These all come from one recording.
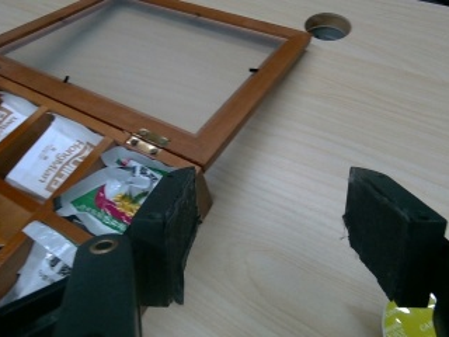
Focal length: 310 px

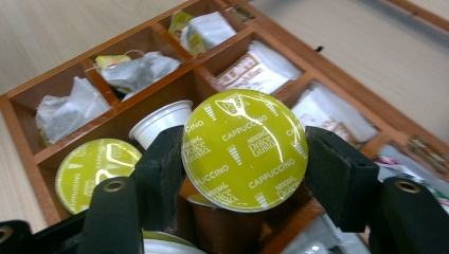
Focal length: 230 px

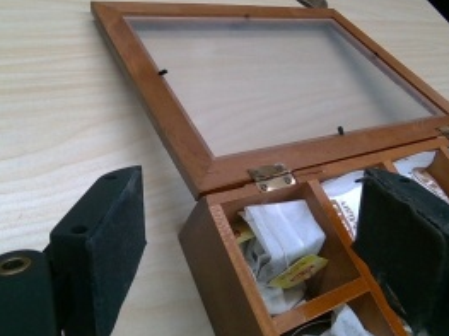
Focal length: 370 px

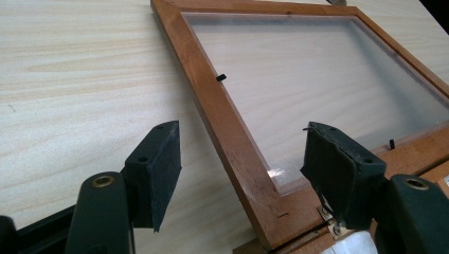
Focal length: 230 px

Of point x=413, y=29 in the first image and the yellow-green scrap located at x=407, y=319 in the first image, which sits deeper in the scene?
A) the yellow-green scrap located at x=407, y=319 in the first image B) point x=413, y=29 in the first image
B
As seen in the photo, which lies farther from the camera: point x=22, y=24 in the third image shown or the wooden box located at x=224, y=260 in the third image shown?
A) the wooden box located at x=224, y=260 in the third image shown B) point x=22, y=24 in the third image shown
B
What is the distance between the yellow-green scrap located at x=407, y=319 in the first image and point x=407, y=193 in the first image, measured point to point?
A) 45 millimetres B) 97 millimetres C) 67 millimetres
B
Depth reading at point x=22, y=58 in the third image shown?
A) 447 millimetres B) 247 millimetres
B
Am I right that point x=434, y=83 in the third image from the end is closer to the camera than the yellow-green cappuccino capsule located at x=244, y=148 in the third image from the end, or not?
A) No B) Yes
A
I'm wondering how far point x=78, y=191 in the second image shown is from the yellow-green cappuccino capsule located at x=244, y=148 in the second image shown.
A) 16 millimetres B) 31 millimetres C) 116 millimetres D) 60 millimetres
C
